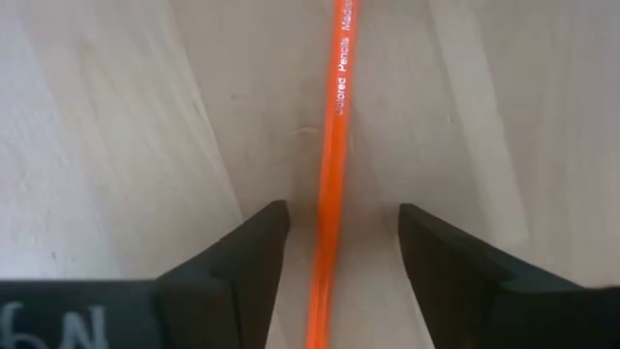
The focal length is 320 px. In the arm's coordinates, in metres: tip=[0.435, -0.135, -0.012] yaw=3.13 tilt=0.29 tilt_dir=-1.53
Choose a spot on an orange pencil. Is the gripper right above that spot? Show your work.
Orange pencil: at (325, 250)
Spot straight below the gripper: (340, 227)
Gap right in the picture ≈ -0.005 m
Gap up in the picture ≈ -0.005 m
Picture right, in the arm's axes = (cos(yaw), sin(yaw)) = (cos(3.13), sin(3.13)) = (-1.000, 0.012)
Picture up, in the arm's axes = (-sin(yaw), cos(yaw)) = (-0.012, -1.000)
Move = gap right × picture right + gap up × picture up = -0.005 × (-1.000, 0.012) + (-0.005) × (-0.012, -1.000) = (0.005, 0.005) m
New position = tip + move = (0.435, -0.135) + (0.005, 0.005) = (0.440, -0.130) m
Length of the move = √(0.005² + 0.005²) = 0.007 m
Lined up (within 0.02 m)? 0.007 < 0.02, so yes
